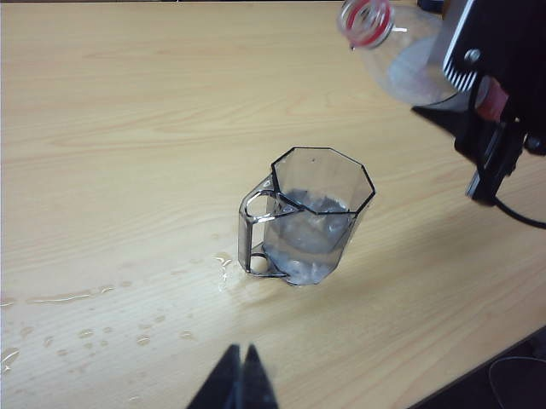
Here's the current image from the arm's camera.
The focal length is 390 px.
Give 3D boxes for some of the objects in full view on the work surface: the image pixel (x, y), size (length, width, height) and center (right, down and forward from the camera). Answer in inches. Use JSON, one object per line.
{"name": "clear plastic mug", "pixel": [317, 197], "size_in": [4.1, 3.0, 4.1], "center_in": [0.8, 0.6, 13.3]}

